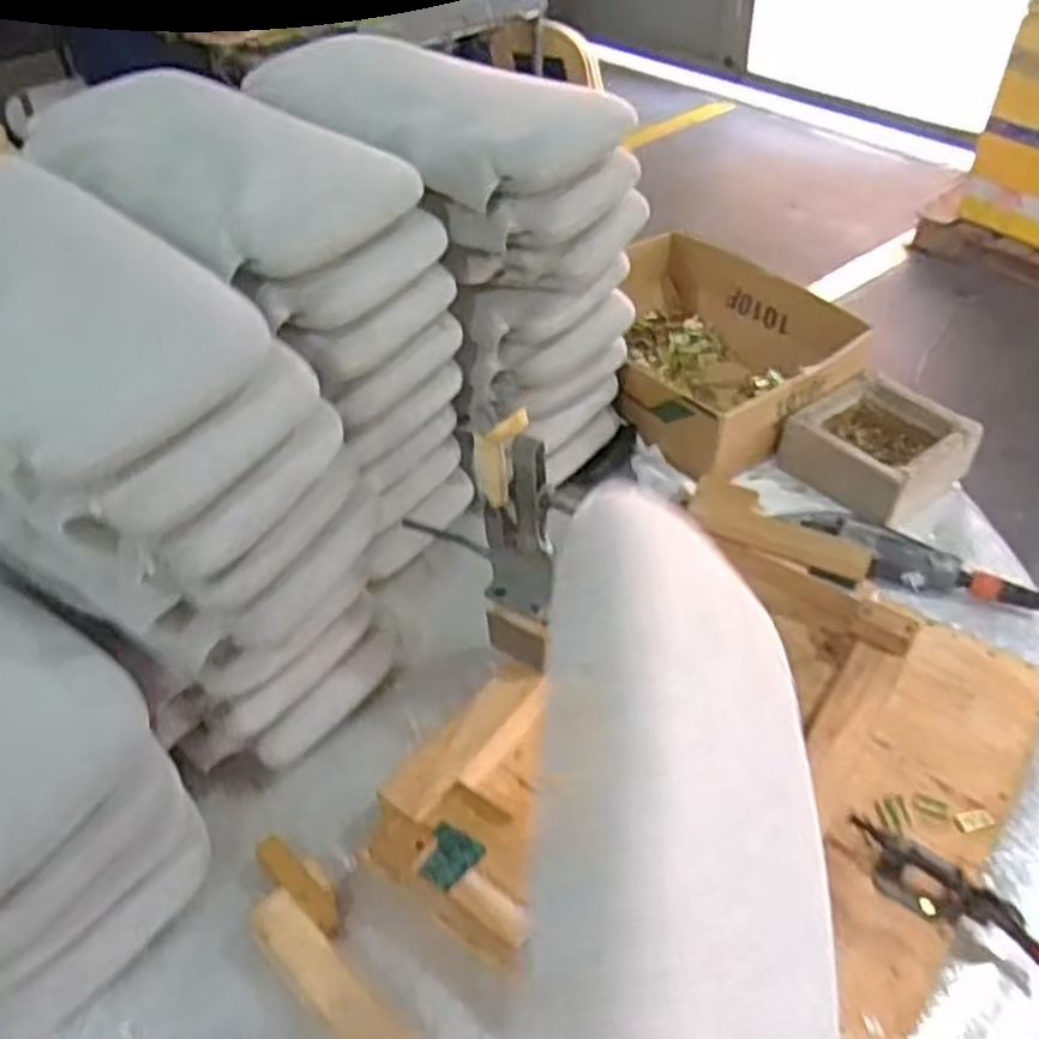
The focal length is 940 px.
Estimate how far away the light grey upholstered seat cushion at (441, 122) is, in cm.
99.1
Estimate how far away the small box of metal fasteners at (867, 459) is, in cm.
112.2
